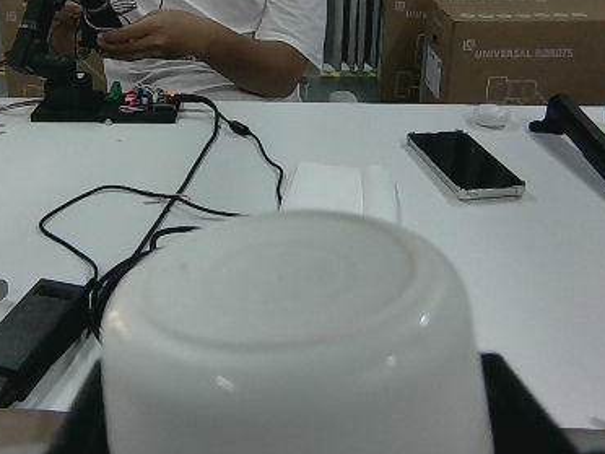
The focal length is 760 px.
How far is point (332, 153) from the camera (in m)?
0.93
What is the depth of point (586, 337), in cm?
60.9
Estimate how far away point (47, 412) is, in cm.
43.3
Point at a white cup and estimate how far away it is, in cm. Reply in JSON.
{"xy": [291, 352], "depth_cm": 10.1}
